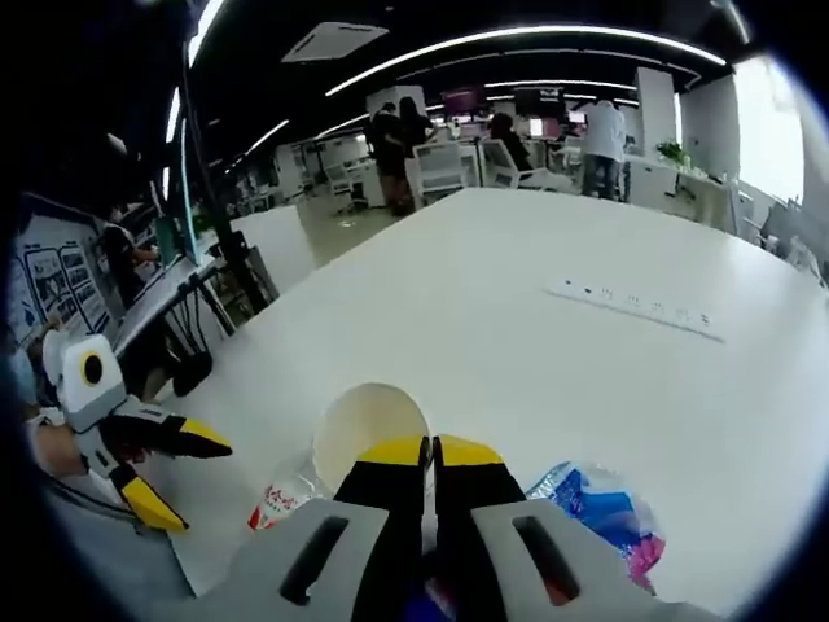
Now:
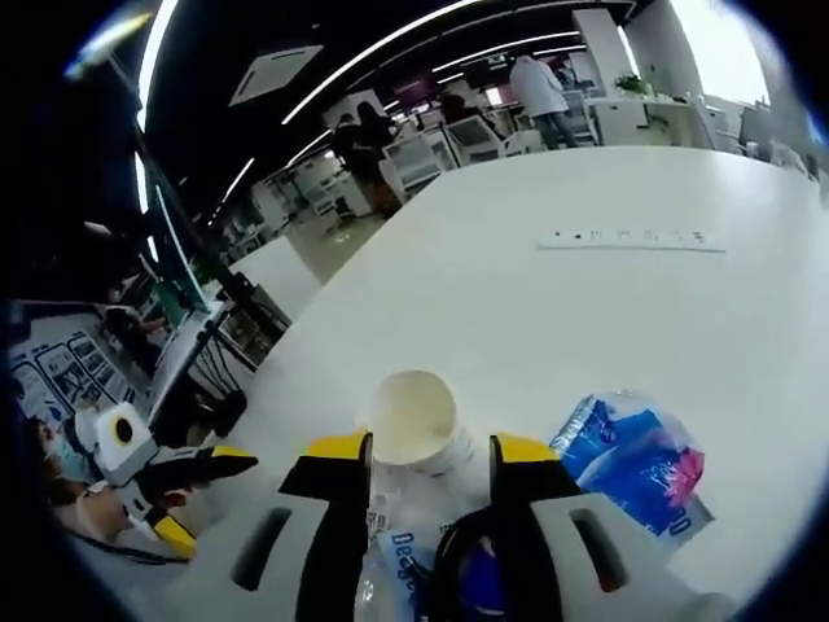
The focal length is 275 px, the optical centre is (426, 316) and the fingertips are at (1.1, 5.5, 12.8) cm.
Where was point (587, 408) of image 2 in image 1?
[561, 474]
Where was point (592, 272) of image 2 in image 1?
[593, 331]
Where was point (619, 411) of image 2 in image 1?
[593, 485]
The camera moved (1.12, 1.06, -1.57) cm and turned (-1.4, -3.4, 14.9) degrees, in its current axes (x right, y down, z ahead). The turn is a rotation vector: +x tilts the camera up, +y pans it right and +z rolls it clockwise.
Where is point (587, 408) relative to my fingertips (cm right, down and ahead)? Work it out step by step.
In image 1: (561, 474)
Lens distortion: too large to triangulate
Depth ≈ 15.8 cm
Right of the camera ≈ 11.0 cm
Down from the camera ≈ 6.4 cm
Offset = (right, down, depth) − fingertips = (11.0, 6.4, 15.8) − (1.1, 5.5, 12.8) = (9.9, 0.9, 3.0) cm
Would the fingertips close on that exact spot? no
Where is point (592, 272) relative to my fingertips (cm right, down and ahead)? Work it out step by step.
In image 1: (593, 331)
Lens distortion: noticeable, but triangulation still works here
Without the rotation = (593, 331) rotated by (1.4, 3.4, -14.9) degrees = (613, 277)
Disparity in x = 613 − 592 = 21 px
Pixels from centre = 613 − 426 = 187 px
Depth = (focal length × move right − pixels from centre × move ahead) ÷ disparity = (275 × 1.12 − 187 × (-1.57)) ÷ 21 = (308 − (-293.59)) ÷ 21 = 601.59 ÷ 21 = 28.6 cm
Right of the camera ≈ 20.0 cm
Down from the camera ≈ -5.3 cm
Offset = (right, down, depth) − fingertips = (20.0, -5.3, 28.6) − (1.1, 5.5, 12.8) = (18.9, -10.8, 15.8) cm
Would the fingertips close on that exact spot? no
